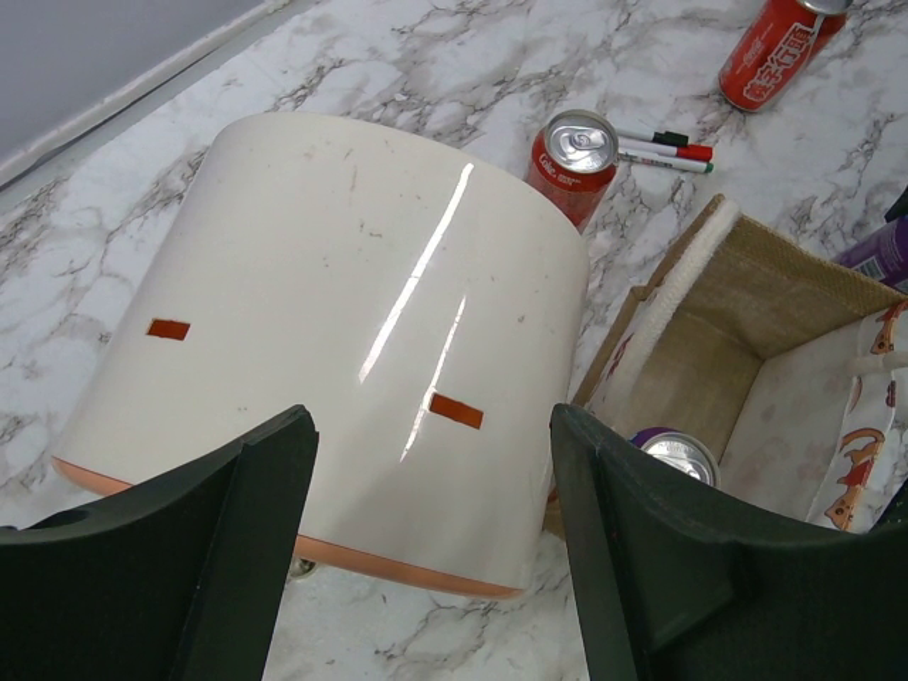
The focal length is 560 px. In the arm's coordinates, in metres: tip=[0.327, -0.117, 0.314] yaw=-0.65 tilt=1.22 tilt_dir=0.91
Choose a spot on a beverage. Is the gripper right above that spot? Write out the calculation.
Beverage: pixel (670, 446)
Spot straight below the gripper: (431, 449)
Gap right in the picture ≈ 0.144 m
Gap up in the picture ≈ 0.023 m
Picture right, in the arm's axes = (cos(yaw), sin(yaw)) = (cos(-0.65), sin(-0.65)) = (0.796, -0.605)
Picture up, in the arm's axes = (-sin(yaw), cos(yaw)) = (0.605, 0.796)
Move = gap right × picture right + gap up × picture up = 0.144 × (0.796, -0.605) + 0.023 × (0.605, 0.796) = (0.129, -0.069) m
Target = tip + move = (0.327, -0.117) + (0.129, -0.069) = (0.456, -0.186) m
Distance to move = √(0.129² + (-0.069)²) = 0.146 m
Lined up (within 0.02 m)? 0.146 ≥ 0.02, so no
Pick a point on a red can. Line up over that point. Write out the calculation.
Red can: pixel (572, 170)
Spot straight below the gripper: (431, 449)
Gap right in the picture ≈ 0.097 m
Gap up in the picture ≈ 0.213 m
Picture right, in the arm's axes = (cos(yaw), sin(yaw)) = (cos(-0.65), sin(-0.65)) = (0.796, -0.605)
Picture up, in the arm's axes = (-sin(yaw), cos(yaw)) = (0.605, 0.796)
Move = gap right × picture right + gap up × picture up = 0.097 × (0.796, -0.605) + 0.213 × (0.605, 0.796) = (0.206, 0.111) m
Target = tip + move = (0.327, -0.117) + (0.206, 0.111) = (0.533, -0.006) m
Distance to move = √(0.206² + 0.111²) = 0.234 m
Lined up to begin with (within 0.02 m)? 0.234 ≥ 0.02, so no
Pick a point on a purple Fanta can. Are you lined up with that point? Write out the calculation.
Purple Fanta can: pixel (881, 256)
Spot straight below the gripper: (431, 449)
Gap right in the picture ≈ 0.341 m
Gap up in the picture ≈ 0.171 m
Picture right, in the arm's axes = (cos(yaw), sin(yaw)) = (cos(-0.65), sin(-0.65)) = (0.796, -0.605)
Picture up, in the arm's axes = (-sin(yaw), cos(yaw)) = (0.605, 0.796)
Move = gap right × picture right + gap up × picture up = 0.341 × (0.796, -0.605) + 0.171 × (0.605, 0.796) = (0.375, -0.070) m
Target = tip + move = (0.327, -0.117) + (0.375, -0.070) = (0.702, -0.187) m
Distance to move = √(0.375² + (-0.070)²) = 0.381 m
Lined up (within 0.02 m)? 0.381 ≥ 0.02, so no
